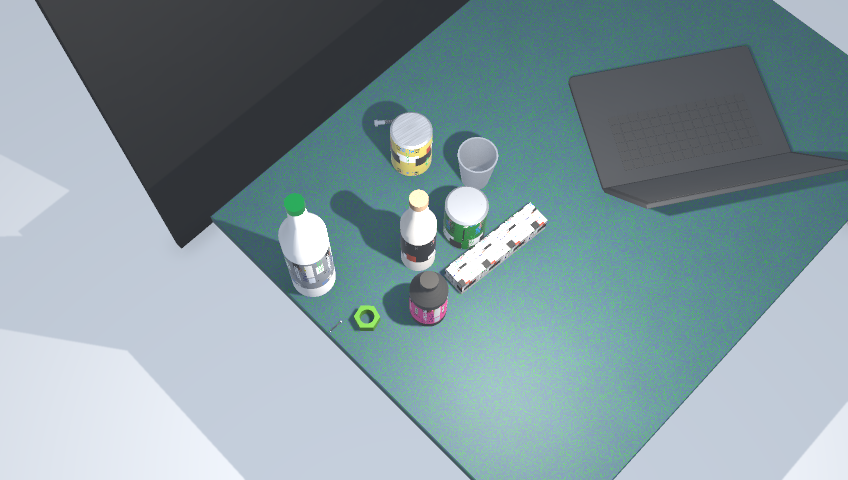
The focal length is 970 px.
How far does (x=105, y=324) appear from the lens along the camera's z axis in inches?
89.69

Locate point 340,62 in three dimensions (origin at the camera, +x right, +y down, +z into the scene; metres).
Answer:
(-0.199, -0.424, 2.305)

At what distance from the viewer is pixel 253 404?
2.207 meters

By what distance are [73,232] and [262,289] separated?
1.624 ft

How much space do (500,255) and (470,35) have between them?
479mm

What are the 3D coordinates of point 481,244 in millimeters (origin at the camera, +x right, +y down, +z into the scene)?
(99, 8, 1662)

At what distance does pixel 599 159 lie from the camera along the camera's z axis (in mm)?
1758

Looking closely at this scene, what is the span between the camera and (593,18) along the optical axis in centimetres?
189.3

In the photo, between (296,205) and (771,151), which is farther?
(771,151)

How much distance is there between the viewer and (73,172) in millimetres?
2433

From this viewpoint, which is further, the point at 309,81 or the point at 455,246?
the point at 309,81

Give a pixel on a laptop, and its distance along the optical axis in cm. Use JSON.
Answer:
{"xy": [687, 130], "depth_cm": 178.4}

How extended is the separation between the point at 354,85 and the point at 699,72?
0.932 meters

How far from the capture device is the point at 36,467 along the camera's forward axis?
2.147m

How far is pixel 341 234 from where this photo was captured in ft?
5.602

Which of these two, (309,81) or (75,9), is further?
(309,81)

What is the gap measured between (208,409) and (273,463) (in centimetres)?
19.7

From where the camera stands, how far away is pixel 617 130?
70.11 inches
